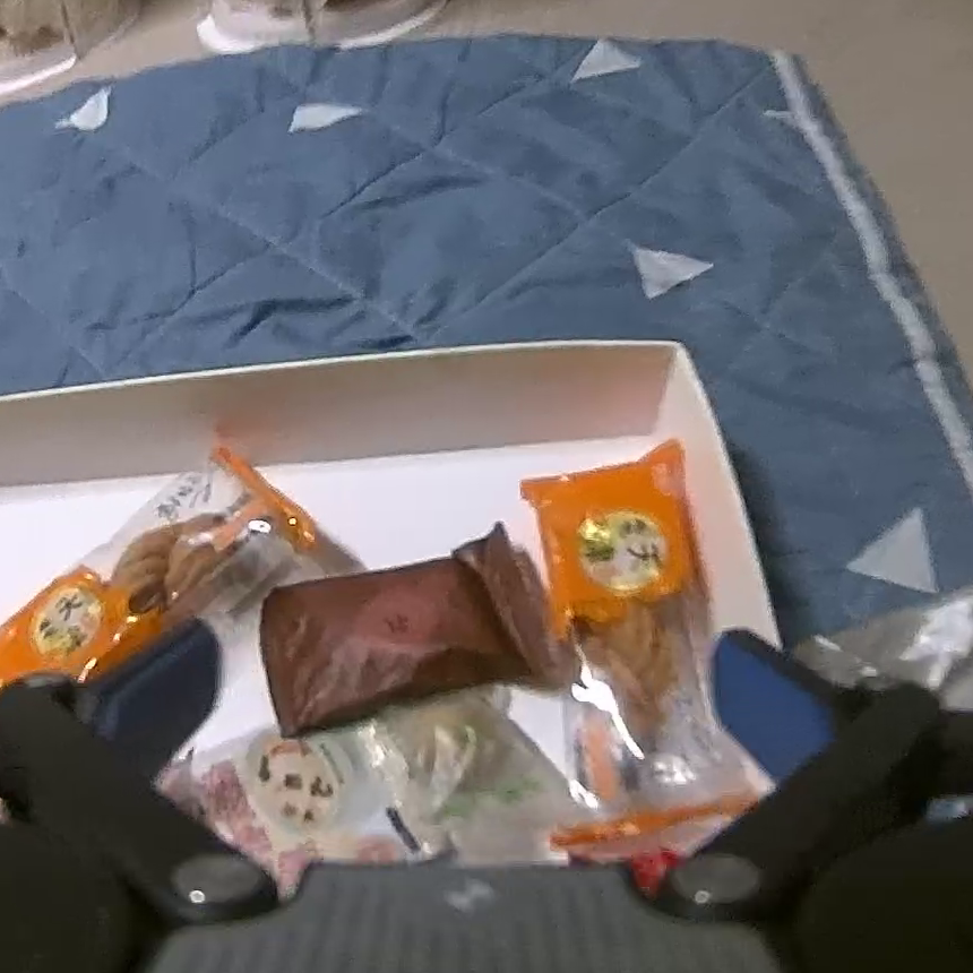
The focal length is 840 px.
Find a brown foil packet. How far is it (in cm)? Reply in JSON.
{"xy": [358, 646], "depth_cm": 26.3}
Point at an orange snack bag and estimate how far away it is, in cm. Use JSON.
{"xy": [214, 534], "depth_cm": 28.0}
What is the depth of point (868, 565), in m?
0.292
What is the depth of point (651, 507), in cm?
27.1
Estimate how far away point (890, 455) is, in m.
0.320
